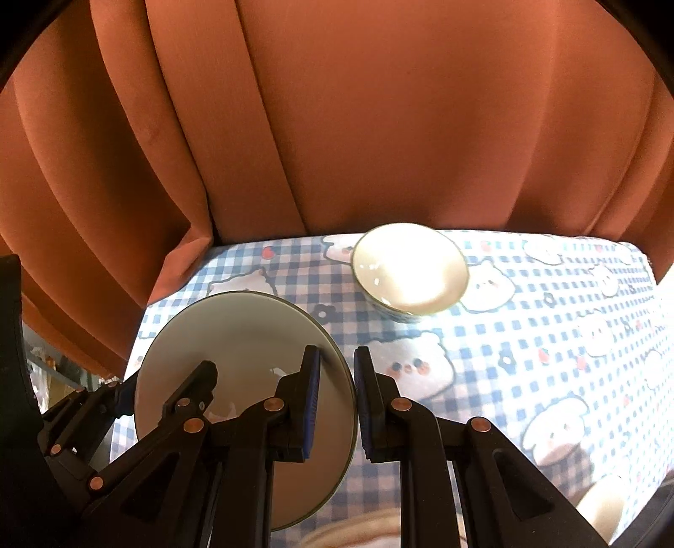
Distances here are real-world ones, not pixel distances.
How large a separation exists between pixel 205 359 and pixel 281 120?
243 millimetres

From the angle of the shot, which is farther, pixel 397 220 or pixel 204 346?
pixel 397 220

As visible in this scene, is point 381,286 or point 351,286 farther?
point 351,286

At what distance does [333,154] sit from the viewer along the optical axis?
27.6cm

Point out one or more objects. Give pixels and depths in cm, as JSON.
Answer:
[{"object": "blue-checked cloth", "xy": [527, 337], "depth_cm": 26.3}]

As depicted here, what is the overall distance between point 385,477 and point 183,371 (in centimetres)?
19.7

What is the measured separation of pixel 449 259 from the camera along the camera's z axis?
27.0 cm

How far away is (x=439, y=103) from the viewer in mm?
214

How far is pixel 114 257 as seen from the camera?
30.4 cm

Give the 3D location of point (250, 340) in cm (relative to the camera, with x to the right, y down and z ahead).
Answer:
(-4.7, 2.8, 13.6)

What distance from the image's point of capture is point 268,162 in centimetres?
26.7

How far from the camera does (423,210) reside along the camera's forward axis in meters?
0.355

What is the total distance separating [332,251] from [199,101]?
26.4 cm

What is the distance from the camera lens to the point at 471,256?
349 millimetres

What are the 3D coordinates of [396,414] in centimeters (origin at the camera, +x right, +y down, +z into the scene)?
(1.9, 3.8, 7.1)

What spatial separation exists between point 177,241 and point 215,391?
39.4 cm

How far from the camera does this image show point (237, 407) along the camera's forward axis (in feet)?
0.455

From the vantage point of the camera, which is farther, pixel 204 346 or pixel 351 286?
pixel 351 286
